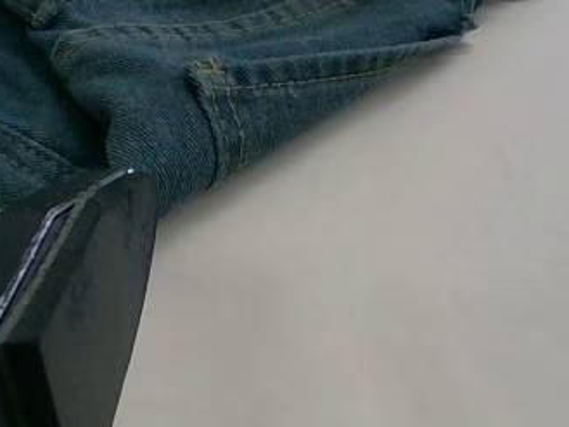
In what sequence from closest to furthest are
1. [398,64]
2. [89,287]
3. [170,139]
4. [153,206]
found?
[89,287]
[153,206]
[170,139]
[398,64]

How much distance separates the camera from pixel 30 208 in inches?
2.95

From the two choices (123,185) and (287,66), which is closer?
(123,185)

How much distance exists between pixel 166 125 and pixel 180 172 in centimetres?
1.6

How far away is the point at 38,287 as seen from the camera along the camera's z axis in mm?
64

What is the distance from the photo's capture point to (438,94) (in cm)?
26.0

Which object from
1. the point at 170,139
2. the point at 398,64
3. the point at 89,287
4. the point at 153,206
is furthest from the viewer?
the point at 398,64

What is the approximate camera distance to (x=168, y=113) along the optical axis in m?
0.203

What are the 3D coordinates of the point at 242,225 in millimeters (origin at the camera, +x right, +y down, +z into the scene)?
(-12, 3, 197)

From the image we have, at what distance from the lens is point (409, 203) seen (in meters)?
0.214

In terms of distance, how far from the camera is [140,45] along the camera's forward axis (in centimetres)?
22.4

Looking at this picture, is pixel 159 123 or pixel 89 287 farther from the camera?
pixel 159 123

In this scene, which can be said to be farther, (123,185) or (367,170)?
(367,170)

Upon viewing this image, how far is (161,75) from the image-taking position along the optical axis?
0.211 m

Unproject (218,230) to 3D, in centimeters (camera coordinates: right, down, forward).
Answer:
(-1.9, 0.5, 19.4)

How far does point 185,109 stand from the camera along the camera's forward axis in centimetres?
20.5

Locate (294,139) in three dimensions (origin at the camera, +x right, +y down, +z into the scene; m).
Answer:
(0.003, -0.025, 0.226)

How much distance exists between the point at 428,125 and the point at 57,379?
202mm

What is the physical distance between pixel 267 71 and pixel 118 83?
4.9cm

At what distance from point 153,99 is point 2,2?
0.268 feet

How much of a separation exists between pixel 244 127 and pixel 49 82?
6.5cm

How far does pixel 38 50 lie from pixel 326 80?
96 millimetres

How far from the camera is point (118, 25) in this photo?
23.3cm
